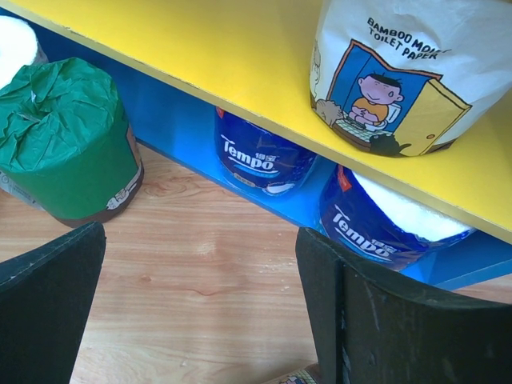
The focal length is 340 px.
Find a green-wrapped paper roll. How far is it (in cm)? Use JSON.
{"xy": [57, 140], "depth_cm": 26.3}
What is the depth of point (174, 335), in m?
0.314
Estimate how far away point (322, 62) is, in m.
0.213
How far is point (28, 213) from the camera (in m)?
0.370
